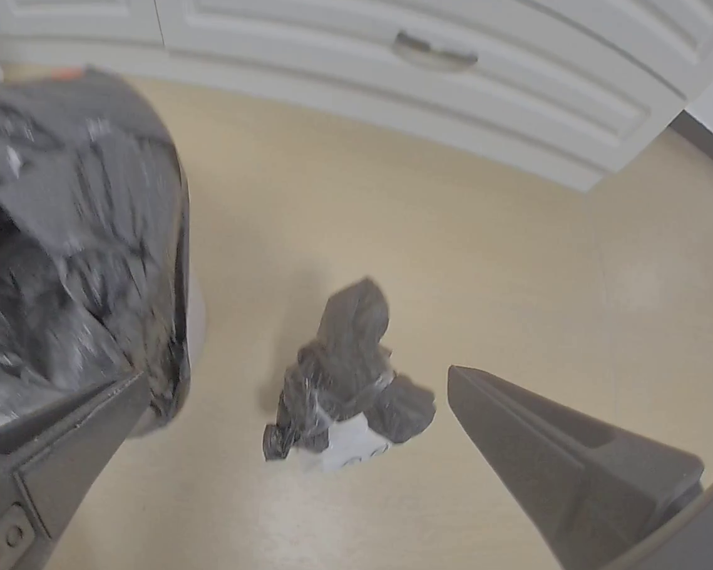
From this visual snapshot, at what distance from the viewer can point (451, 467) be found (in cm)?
36.1

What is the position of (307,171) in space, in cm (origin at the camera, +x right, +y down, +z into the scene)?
(-6.7, -15.9, 43.3)

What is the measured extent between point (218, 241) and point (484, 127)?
43.2cm

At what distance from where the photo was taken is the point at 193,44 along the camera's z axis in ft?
1.15

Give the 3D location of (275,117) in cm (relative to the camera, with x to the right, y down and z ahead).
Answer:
(-12.2, -26.0, 45.1)

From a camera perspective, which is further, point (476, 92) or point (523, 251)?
point (523, 251)

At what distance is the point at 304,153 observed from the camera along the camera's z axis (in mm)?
442

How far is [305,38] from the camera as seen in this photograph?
1.135 ft

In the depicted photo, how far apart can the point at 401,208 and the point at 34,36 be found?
0.76 m

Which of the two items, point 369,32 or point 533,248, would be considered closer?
point 369,32

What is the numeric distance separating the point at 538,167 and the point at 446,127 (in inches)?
7.60

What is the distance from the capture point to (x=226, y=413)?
0.32 metres

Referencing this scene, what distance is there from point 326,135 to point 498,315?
35.9cm

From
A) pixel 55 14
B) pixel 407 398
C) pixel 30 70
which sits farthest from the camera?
pixel 30 70

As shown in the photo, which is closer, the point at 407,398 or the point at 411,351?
the point at 407,398

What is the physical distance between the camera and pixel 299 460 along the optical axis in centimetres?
32.4

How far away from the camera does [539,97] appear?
15.28 inches

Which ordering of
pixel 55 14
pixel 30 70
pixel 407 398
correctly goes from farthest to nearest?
pixel 30 70, pixel 55 14, pixel 407 398

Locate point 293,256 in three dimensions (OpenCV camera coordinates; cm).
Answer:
(-7.6, -3.3, 39.0)

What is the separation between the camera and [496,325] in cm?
43.0

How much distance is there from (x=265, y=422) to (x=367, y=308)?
0.652ft

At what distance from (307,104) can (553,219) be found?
1.512 ft

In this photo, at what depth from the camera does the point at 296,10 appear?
1.004ft
